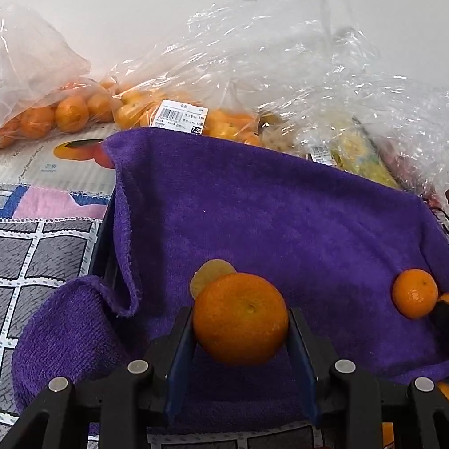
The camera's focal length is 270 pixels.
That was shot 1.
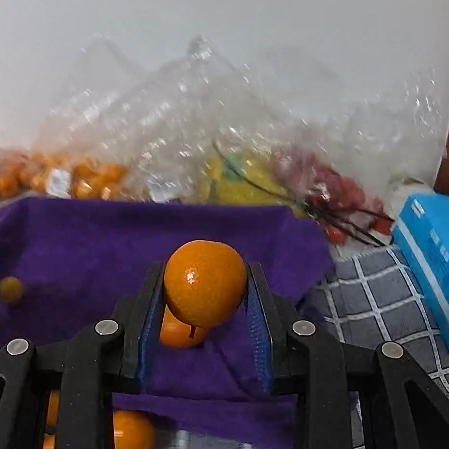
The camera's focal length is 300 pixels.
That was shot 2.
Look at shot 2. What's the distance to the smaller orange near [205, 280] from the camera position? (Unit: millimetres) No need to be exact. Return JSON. {"estimate_mm": 99}
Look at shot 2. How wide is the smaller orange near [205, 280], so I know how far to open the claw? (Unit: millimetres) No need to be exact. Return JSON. {"estimate_mm": 30}
